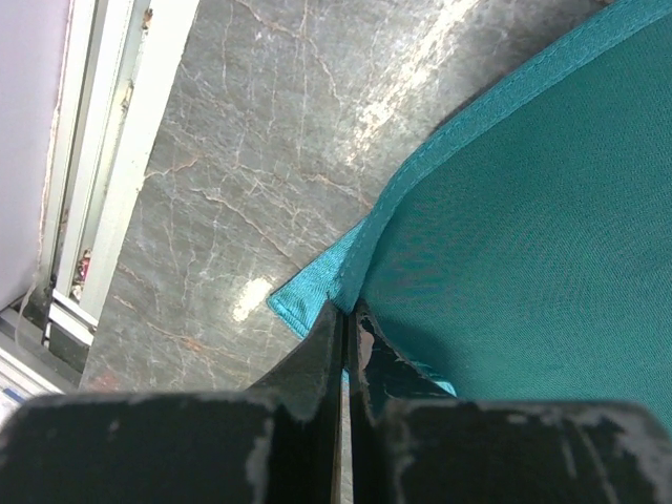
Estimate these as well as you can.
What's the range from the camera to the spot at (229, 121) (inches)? 6.1
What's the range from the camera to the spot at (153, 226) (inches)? 8.0
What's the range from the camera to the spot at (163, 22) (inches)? 6.3
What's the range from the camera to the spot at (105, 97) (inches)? 7.8
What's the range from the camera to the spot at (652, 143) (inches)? 4.3
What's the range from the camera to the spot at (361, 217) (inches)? 6.2
